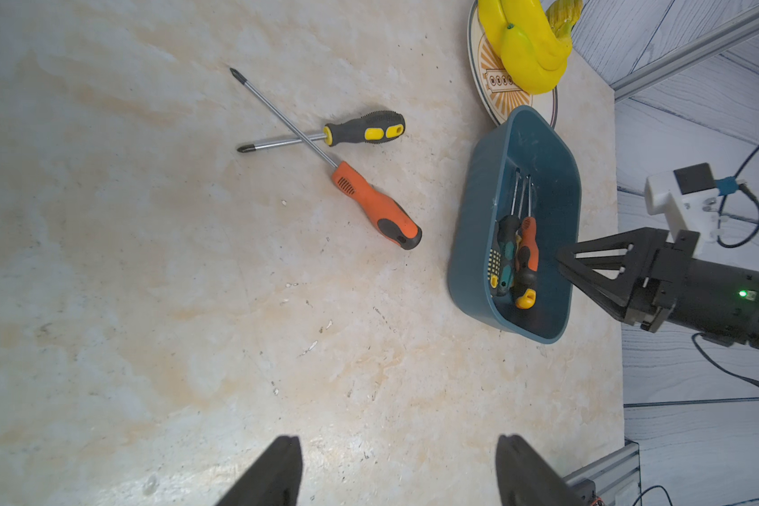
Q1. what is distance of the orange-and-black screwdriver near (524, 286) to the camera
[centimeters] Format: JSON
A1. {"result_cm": 36.5}

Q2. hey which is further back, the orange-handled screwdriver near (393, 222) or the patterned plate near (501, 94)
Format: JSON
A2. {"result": "patterned plate"}

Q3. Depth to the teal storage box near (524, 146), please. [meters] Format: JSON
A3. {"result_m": 0.399}

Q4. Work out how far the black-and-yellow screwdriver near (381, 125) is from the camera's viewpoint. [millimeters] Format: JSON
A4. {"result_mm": 280}

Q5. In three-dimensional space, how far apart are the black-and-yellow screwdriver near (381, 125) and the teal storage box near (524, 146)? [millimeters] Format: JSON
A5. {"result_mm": 223}

